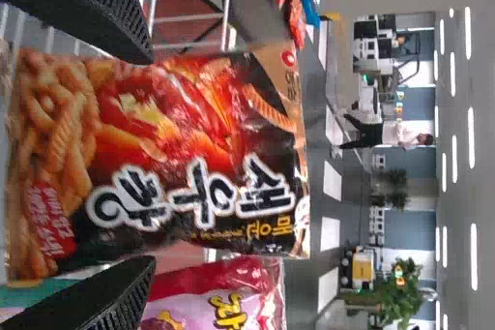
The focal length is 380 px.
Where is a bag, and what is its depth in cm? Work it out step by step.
Position in the image: (134, 160)
Opposite edges: (9, 165), (306, 156)
Size in the image = √((306 − 9)² + (165 − 156)²) = 297 px
Physical size ≈ 19.2 cm
Depth = focal length × physical size ÷ size in the image = 380 × 19.2 ÷ 297 = 24.6 cm
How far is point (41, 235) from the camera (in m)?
0.23
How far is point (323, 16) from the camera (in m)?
2.42
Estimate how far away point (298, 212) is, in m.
0.27
